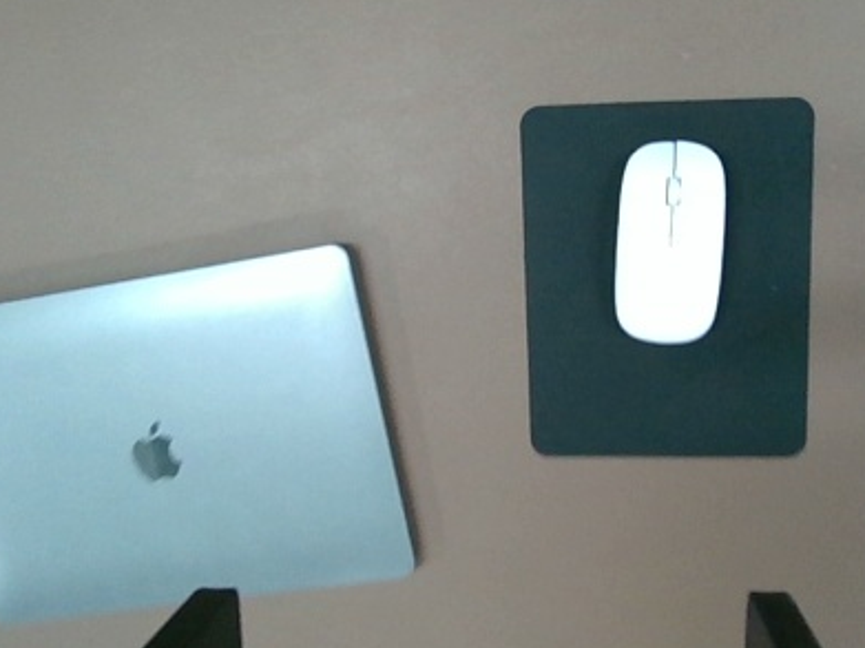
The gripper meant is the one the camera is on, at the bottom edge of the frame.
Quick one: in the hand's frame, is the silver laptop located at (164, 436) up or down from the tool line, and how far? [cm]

It's 4.8 centimetres down.

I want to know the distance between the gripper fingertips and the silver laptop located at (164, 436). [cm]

43.5 centimetres away.

